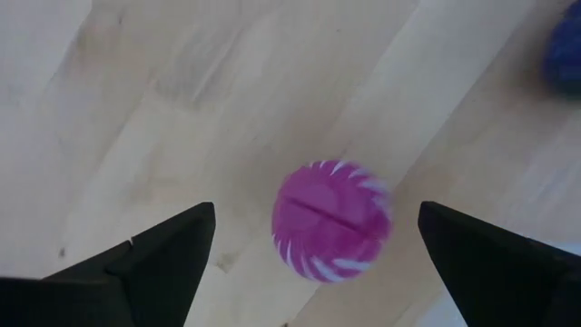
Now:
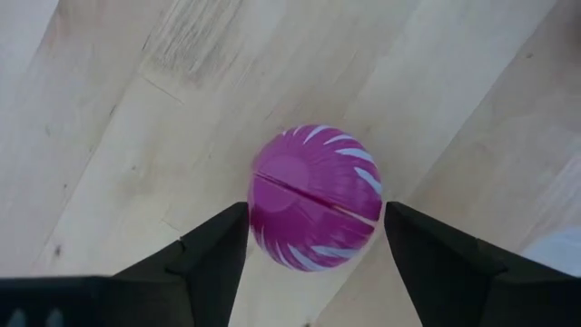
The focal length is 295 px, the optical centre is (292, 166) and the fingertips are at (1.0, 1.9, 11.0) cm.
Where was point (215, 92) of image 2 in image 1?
[213, 113]
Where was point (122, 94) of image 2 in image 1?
[129, 114]
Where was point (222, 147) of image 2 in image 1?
[217, 160]
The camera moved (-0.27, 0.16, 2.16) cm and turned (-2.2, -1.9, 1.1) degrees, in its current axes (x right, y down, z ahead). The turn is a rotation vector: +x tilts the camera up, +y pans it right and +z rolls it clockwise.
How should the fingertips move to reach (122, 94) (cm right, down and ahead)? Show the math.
Match in image 1: (129, 114)
Lens distortion: small
With the camera's turn undone = (129, 114) rotated by (2.2, 1.9, -1.1) degrees = (139, 106)
Parallax in x = 139 − 122 = 17 px
Pixels from centre = 139 − 292 = -153 px
Depth = (focal length × move right − pixels from centre × move ahead) / parallax = (295 × (-0.27) − (-153) × 2.16) / 17 = (-79.65 − (-330.48)) / 17 = 250.83 / 17 = 14.8 cm
Right of the camera = (x − centre x) × depth / focal length = (122 − 292) × 14.8 / 295 = -8.5 cm
Down from the camera = (y − centre y) × depth / focal length = (94 − 166) × 14.8 / 295 = -3.6 cm
From the fingertips = (right, down, depth) − fingertips = (-8.5, -3.6, 14.8) − (1.0, 1.9, 11.0) = (-9.5, -5.5, 3.8) cm
Between the fingers? no
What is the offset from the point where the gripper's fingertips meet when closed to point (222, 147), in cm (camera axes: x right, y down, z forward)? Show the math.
Match in image 1: (217, 160)
Lens distortion: small
With the camera's turn undone = (217, 160) rotated by (2.2, 1.9, -1.1) degrees = (227, 150)
Parallax in x = 227 − 222 = 5 px, too small to triangulate
Depth by eye ≈ 13.9 cm
Right of the camera = (x − centre x) × depth / focal length = (222 − 292) × 13.9 / 295 = -3.3 cm
Down from the camera = (y − centre y) × depth / focal length = (147 − 166) × 13.9 / 295 = -0.9 cm
From the fingertips = (right, down, depth) − fingertips = (-3.3, -0.9, 13.9) − (1.0, 1.9, 11.0) = (-4.3, -2.8, 2.9) cm
Between the fingers? no
